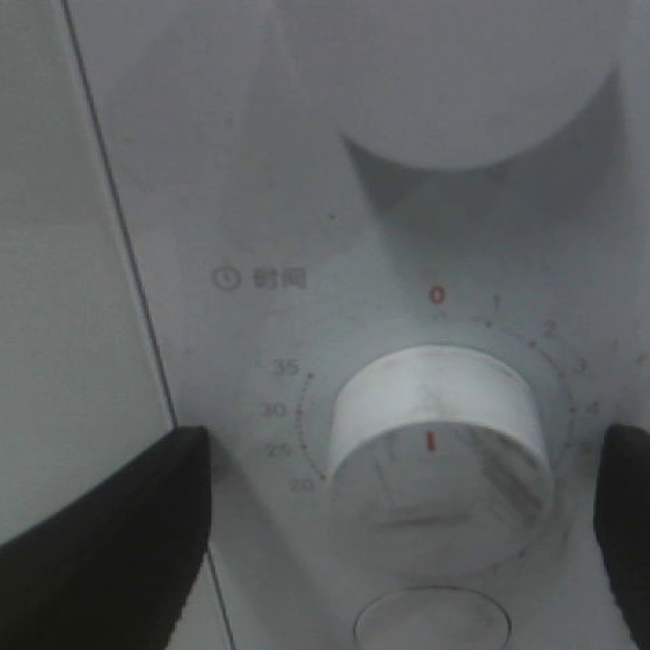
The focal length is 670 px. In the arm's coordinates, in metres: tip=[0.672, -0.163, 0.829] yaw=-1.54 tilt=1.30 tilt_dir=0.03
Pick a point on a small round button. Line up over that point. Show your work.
Small round button: at (428, 626)
Spot straight below the gripper: (407, 474)
Offset right in the picture ≈ 0.005 m
Offset up in the picture ≈ 0.001 m
Picture right, in the arm's axes = (cos(yaw), sin(yaw)) = (cos(-1.54), sin(-1.54)) = (0.031, -1.000)
Picture up, in the arm's axes = (-sin(yaw), cos(yaw)) = (1.000, 0.031)
Move = offset right * picture right + offset up * picture up = 0.005 * (0.031, -1.000) + 0.001 * (1.000, 0.031) = (0.001, -0.005) m
Goal = tip + move = (0.672, -0.163) + (0.001, -0.005) = (0.673, -0.168) m
Distance to move = sqrt(0.001^2 + (-0.005)^2) = 0.005 m
Lined up to begin with (within 0.02 m)? 0.005 < 0.02, so yes
